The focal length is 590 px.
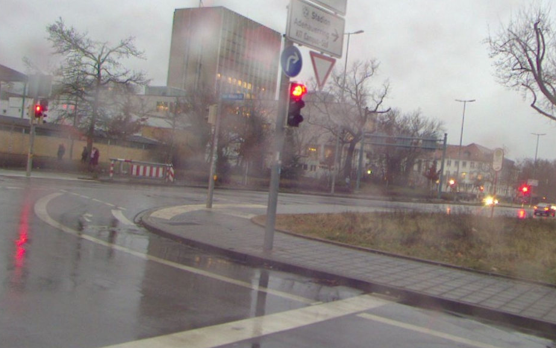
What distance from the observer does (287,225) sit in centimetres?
1538

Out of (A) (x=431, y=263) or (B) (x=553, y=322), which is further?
(A) (x=431, y=263)

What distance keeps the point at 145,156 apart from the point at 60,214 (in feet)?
201

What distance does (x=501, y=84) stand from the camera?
25779 millimetres

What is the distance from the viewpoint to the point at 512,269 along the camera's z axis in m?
11.1

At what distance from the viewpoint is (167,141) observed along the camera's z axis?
7617 cm

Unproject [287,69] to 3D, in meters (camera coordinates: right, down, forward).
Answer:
(0.19, -1.93, 11.48)

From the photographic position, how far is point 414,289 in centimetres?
907

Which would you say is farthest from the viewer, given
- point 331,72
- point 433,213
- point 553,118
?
point 553,118

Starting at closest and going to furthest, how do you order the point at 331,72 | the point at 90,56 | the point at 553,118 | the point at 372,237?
the point at 331,72, the point at 372,237, the point at 553,118, the point at 90,56

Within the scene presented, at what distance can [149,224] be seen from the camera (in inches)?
548

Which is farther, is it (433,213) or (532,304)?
(433,213)

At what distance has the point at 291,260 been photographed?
10.5 m

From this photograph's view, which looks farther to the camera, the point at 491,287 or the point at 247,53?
the point at 247,53

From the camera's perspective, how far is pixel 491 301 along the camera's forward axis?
28.1 ft

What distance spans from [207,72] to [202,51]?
38 cm

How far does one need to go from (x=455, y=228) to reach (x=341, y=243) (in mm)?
4360

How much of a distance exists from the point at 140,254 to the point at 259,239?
3.11 m

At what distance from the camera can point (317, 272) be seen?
32.2 feet

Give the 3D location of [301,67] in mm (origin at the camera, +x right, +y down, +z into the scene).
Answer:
(487, -2005, 11742)

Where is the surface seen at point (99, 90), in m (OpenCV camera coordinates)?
(-16.47, -7.51, 57.37)

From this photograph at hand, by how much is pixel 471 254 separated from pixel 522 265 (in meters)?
1.46

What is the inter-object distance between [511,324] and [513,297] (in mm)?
1325
